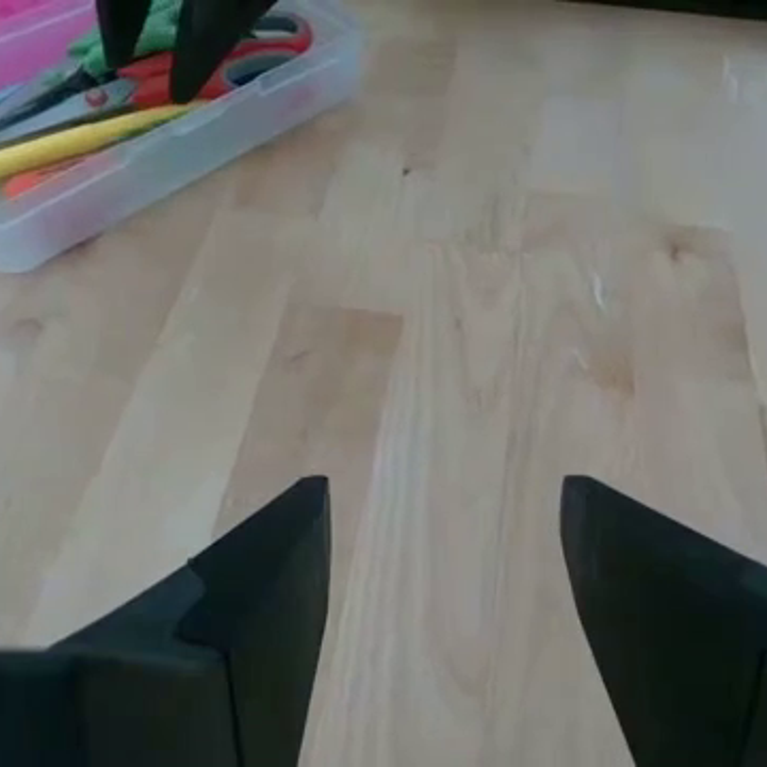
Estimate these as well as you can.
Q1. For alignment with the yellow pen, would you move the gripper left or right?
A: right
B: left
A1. B: left

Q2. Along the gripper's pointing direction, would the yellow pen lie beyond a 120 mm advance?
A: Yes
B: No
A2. A: Yes

